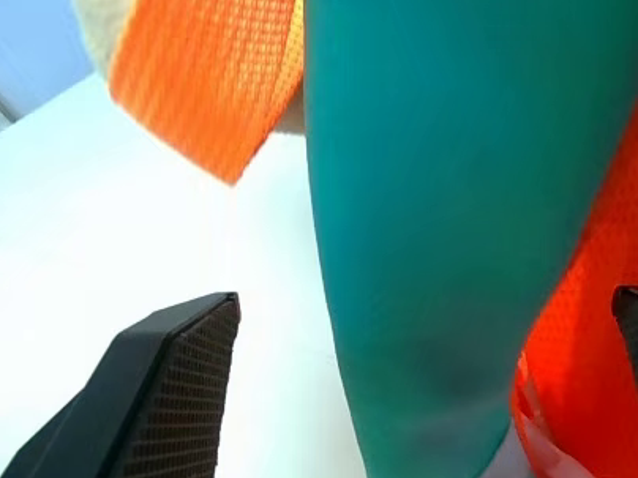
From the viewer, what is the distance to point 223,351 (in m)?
0.095

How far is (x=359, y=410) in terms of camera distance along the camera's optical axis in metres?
0.101

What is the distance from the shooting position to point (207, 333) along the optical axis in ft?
0.290

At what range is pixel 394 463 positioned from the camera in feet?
0.373

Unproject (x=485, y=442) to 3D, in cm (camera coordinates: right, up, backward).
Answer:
(3.2, -4.0, -11.7)

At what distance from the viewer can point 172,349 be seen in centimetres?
7.7

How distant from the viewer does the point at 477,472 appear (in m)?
0.122

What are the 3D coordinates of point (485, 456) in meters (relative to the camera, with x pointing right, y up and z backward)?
(0.033, -0.044, -0.120)

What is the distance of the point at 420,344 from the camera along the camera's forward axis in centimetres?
9.0

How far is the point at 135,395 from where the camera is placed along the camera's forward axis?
69 millimetres

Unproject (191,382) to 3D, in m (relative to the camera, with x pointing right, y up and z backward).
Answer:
(-0.016, -0.019, -0.082)

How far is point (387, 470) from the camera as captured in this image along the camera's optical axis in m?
0.116
